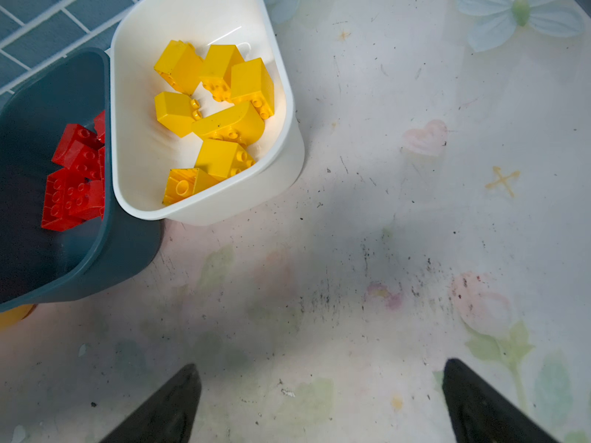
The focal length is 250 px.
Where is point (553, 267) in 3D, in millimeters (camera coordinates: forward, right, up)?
(156, 179, -29)

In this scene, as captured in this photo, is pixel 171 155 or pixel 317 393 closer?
pixel 317 393

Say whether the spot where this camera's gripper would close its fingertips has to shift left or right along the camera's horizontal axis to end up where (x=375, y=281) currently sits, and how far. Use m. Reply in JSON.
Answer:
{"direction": "right", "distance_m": 0.057}

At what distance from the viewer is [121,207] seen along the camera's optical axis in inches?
8.98

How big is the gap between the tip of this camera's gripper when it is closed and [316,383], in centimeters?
11.7

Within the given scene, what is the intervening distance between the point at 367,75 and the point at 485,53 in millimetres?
104

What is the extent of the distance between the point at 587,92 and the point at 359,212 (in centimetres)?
19.8

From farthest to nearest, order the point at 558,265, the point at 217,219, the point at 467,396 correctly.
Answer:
the point at 217,219, the point at 558,265, the point at 467,396

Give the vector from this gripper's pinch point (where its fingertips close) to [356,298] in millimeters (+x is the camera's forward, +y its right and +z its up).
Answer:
(104, 42, -5)

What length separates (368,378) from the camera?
0.178m

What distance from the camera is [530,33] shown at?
0.205 m

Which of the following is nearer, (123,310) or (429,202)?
(429,202)

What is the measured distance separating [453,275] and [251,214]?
182 millimetres

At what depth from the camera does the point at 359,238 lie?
20.8cm

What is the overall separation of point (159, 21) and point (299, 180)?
241 millimetres

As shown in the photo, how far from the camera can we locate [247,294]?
0.229 m

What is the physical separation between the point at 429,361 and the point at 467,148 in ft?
0.527

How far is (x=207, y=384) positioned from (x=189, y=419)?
15.5 centimetres

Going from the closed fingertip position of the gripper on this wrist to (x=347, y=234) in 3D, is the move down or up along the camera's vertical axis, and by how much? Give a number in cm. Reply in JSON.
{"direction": "up", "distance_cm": 4.3}

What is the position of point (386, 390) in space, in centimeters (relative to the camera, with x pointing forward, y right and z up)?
(17.2, 6.6, -11.4)

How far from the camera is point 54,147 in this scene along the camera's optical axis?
0.361m

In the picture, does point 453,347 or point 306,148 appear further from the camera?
point 306,148

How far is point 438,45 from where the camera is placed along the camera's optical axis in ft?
0.758

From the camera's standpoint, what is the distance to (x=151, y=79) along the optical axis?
312 mm

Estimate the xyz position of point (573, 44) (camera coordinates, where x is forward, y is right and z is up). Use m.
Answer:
(0.190, 0.231, 0.138)

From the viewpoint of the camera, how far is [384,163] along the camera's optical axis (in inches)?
8.58

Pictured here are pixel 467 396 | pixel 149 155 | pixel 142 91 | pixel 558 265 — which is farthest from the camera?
pixel 142 91
